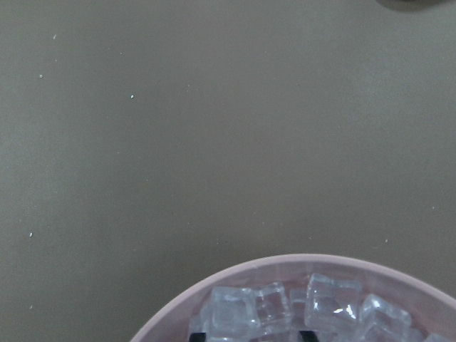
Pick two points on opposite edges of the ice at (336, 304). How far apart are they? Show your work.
Actual size ≈ 2.4 cm
Edge pixels: (307, 300), (358, 308)
Apparent size = sqrt((358 - 307)^2 + (308 - 300)^2) = 52 px
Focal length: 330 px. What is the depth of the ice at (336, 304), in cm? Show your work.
Distance from the camera = focal length * actual size / apparent size = 330 * 2.4 / 52 = 15.2 cm
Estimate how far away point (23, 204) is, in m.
0.301
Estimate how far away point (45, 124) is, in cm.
33.2
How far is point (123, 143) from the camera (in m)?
0.307
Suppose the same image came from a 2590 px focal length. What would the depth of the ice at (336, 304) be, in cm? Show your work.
Distance from the camera = focal length * actual size / apparent size = 2590 * 2.4 / 52 = 119.5 cm
